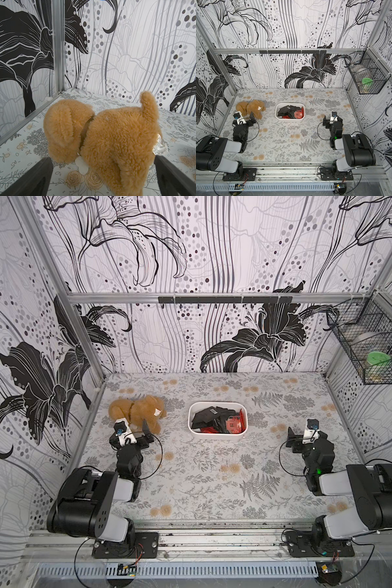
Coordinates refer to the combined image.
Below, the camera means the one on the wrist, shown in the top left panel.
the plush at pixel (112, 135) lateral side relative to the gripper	Right.
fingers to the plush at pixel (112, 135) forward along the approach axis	7 cm.
